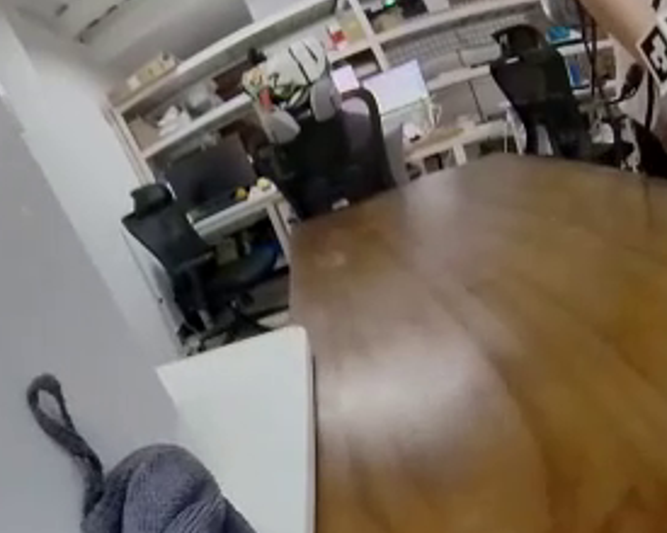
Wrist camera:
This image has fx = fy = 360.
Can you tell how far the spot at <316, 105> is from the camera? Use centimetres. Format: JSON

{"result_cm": 128.9}

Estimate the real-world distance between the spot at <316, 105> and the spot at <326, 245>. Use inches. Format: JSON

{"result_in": 29.4}

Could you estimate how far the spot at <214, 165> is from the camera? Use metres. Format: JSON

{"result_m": 2.697}

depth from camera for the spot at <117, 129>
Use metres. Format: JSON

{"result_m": 2.632}

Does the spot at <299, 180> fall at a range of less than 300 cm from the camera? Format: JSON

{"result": true}

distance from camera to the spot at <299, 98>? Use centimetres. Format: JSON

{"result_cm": 129.2}

